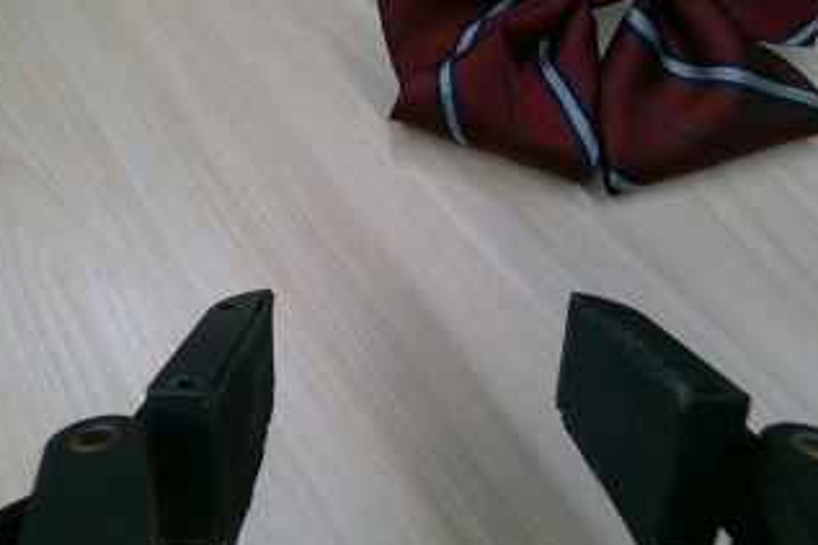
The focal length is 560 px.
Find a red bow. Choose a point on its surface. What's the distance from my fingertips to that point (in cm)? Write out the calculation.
Where the fingertips would meet: pixel (407, 321), depth ≈ 11.2 cm
Red bow: pixel (692, 99), depth ≈ 16.0 cm
Forward = object depth − fingertip depth = 16.0 − 11.2 = 4.8 cm
Right of the fingertips ≈ 8.6 cm
Down from the fingertips ≈ -6.1 cm
Total distance = √(forward² + right² + down²) = √(4.8² + 8.6² + (-6.1)²) = 11.6 cm
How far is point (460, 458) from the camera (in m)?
0.16
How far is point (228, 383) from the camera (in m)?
0.07
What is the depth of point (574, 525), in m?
0.15
